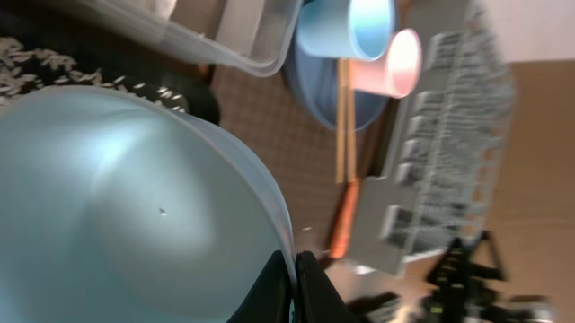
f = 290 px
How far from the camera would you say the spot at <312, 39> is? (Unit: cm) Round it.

31cm

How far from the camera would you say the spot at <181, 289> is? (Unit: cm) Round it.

14cm

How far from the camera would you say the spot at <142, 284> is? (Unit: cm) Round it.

14cm

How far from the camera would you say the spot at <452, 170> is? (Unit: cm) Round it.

75cm

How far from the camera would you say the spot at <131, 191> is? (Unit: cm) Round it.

13cm

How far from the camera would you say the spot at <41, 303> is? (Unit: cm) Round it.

11cm

